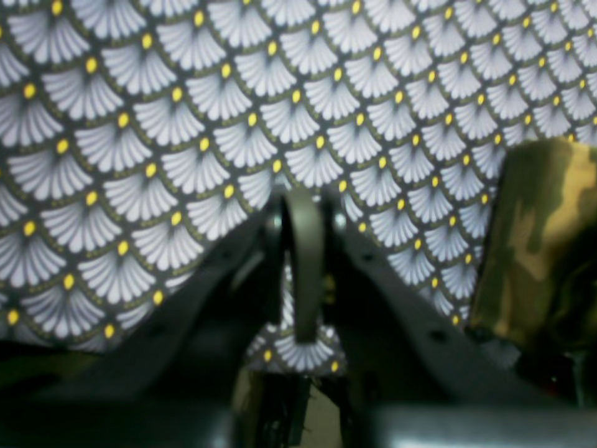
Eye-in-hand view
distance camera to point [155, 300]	6.4 in
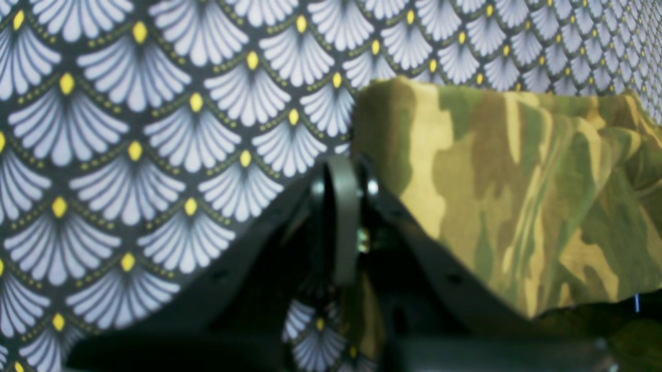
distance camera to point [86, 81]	3.5 in
